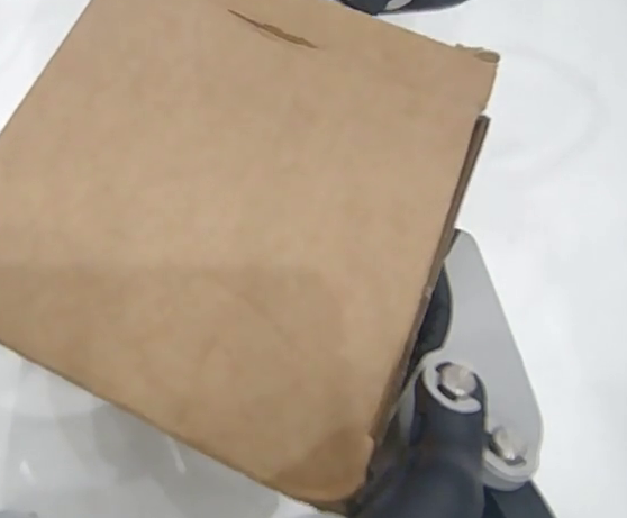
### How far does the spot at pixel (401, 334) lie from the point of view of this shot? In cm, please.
Roughly 10.0 centimetres.

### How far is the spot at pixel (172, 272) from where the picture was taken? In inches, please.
Roughly 3.4 inches.

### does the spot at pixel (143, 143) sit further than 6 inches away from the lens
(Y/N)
N.

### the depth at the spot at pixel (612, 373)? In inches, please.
Roughly 7.7 inches.

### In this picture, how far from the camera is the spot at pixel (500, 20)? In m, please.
Roughly 0.227 metres.

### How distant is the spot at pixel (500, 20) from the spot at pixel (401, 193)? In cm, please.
Roughly 15.8 centimetres.

